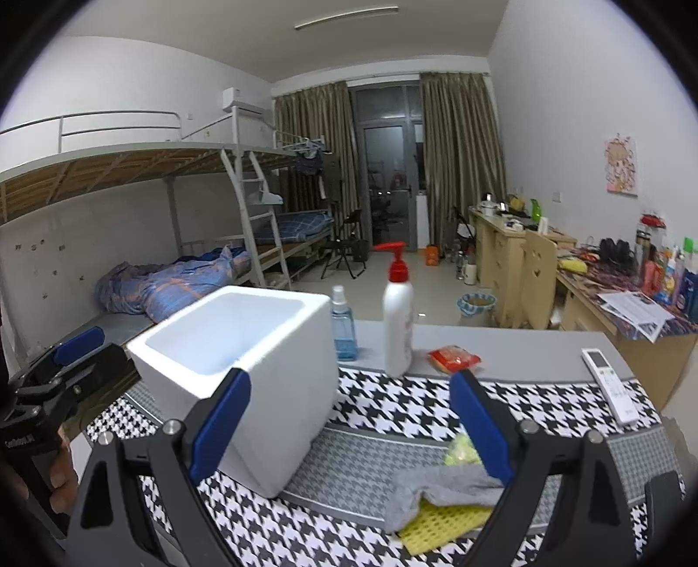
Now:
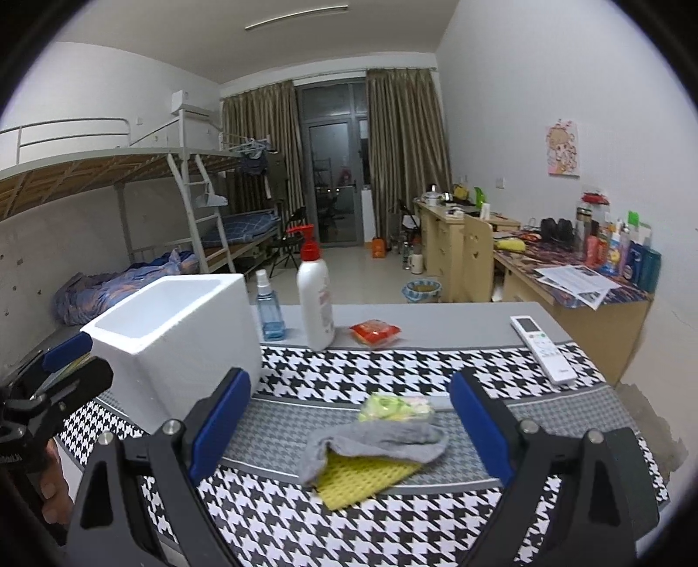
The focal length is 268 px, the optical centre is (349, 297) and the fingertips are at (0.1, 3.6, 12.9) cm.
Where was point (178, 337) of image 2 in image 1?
[260, 375]
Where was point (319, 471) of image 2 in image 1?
[410, 521]
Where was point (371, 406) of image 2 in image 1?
[460, 448]
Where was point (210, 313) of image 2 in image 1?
[294, 342]
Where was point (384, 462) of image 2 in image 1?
[472, 508]
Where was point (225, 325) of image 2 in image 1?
[308, 354]
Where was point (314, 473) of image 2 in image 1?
[405, 523]
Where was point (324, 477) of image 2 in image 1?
[412, 525]
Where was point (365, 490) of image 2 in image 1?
[450, 535]
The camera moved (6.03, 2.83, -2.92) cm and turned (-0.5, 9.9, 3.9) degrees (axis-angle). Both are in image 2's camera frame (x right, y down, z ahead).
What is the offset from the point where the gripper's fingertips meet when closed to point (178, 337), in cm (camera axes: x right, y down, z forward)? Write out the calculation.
In image 1: (260, 375)
Lens distortion: noticeable, but triangulation still works here
Without the rotation = (260, 375) rotated by (0.5, -9.9, -3.9) degrees = (211, 386)
Parallax in y = 386 − 337 = 49 px
Pixels from centre = 386 − 297 = 89 px
Depth = (focal length × move down − pixels from centre × move ahead) ÷ parallax = (268 × 2.83 − 89 × (-2.92)) ÷ 49 = (758.44 − (-259.88)) ÷ 49 = 1018.32 ÷ 49 = 20.8 cm
Right of the camera ≈ -15.7 cm
Down from the camera ≈ 3.7 cm
Offset = (right, down, depth) − fingertips = (-15.7, 3.7, 20.8) − (0.1, 3.6, 12.9) = (-15.8, 0.1, 7.9) cm
Would closing now pinch that exact spot? no
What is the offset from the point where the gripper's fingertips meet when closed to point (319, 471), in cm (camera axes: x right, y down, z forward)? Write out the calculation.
In image 1: (410, 521)
Lens distortion: too large to triangulate
Depth ≈ 19.7 cm
Right of the camera ≈ -2.6 cm
Down from the camera ≈ 15.2 cm
Offset = (right, down, depth) − fingertips = (-2.6, 15.2, 19.7) − (0.1, 3.6, 12.9) = (-2.7, 11.6, 6.8) cm
Would closing now pinch that exact spot? no
